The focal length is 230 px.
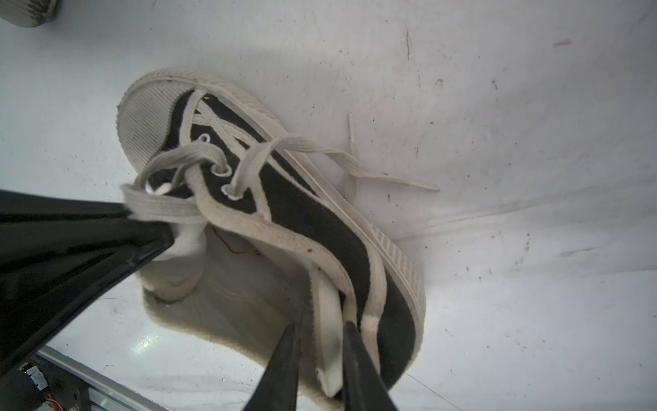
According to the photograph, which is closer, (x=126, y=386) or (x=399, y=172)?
(x=399, y=172)

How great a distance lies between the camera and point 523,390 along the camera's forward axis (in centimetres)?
15.2

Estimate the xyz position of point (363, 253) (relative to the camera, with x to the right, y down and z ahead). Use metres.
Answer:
(0.024, 0.024, 0.123)

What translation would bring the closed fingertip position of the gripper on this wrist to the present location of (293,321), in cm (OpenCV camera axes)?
(-1.6, 1.4, 4.2)

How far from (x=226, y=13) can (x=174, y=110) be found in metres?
0.075

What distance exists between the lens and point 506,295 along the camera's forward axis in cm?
14.4

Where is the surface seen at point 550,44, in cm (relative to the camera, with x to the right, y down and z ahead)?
(11.9, -7.7, 11.7)

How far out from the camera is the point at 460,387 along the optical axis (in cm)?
16.3

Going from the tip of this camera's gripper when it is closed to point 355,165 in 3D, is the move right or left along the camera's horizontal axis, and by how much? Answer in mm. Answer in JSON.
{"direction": "right", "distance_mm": 24}

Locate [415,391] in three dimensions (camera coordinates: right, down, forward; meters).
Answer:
(0.074, 0.132, 0.174)

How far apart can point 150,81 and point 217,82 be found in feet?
0.145

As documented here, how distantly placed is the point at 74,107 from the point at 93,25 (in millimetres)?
74

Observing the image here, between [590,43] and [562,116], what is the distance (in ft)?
0.105

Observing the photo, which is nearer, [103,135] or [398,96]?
[398,96]

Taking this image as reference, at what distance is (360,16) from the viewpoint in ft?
0.453

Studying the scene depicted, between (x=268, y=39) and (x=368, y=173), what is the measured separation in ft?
0.354

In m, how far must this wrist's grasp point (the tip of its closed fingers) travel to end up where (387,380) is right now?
0.048

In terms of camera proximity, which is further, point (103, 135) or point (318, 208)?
point (103, 135)

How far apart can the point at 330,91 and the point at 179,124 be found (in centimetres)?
9.8

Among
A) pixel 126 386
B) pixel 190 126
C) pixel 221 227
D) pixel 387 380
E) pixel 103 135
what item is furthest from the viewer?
pixel 126 386

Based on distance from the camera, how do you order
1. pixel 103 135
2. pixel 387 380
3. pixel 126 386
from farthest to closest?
pixel 126 386 > pixel 103 135 > pixel 387 380

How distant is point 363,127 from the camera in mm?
149

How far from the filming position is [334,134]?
155mm

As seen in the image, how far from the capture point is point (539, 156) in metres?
0.127

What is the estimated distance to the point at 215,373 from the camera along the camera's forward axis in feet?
0.770

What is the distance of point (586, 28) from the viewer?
11.3 cm

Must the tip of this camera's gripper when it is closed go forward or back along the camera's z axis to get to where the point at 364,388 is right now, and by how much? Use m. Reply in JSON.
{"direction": "back", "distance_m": 0.033}
